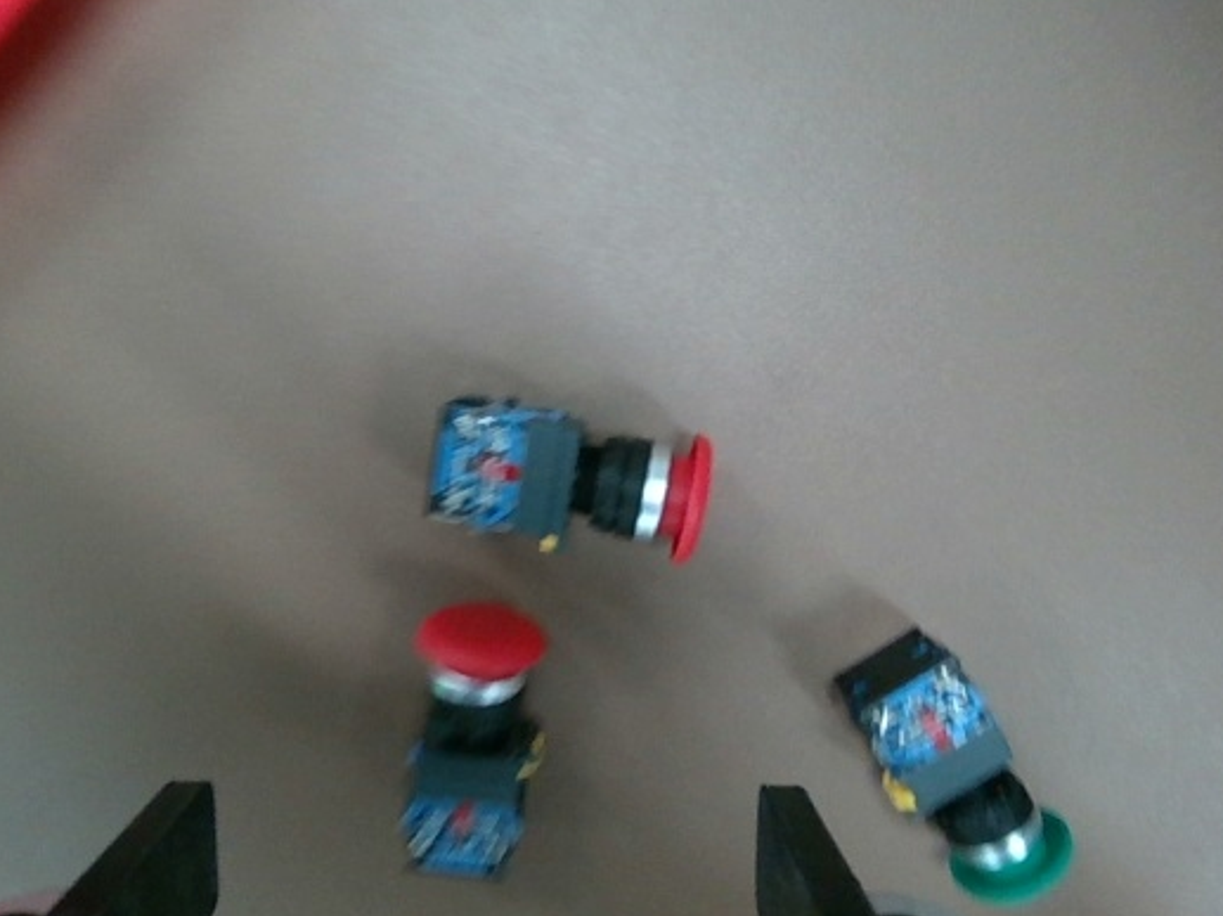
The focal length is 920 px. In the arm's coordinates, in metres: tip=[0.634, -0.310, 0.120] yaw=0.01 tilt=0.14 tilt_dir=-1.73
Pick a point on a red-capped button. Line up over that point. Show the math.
Red-capped button: at (479, 637)
Where the gripper would land: (523, 563)
Error right in the image ~ -0.013 m
Error up in the image ~ -0.016 m
Image right, in the arm's axes = (cos(yaw), sin(yaw)) = (cos(0.01), sin(0.01)) = (1.000, 0.010)
Image up, in the arm's axes = (-sin(yaw), cos(yaw)) = (-0.010, 1.000)
Move = error right * image right + error up * image up = -0.013 * (1.000, 0.010) + (-0.016) * (-0.010, 1.000) = (-0.013, -0.016) m
Goal = tip + move = (0.634, -0.310) + (-0.013, -0.016) = (0.621, -0.326) m
Distance to move = sqrt((-0.013)**2 + (-0.016)**2) = 0.021 m
Lined up before moving (within 0.02 m)? 0.021 >= 0.02, so no
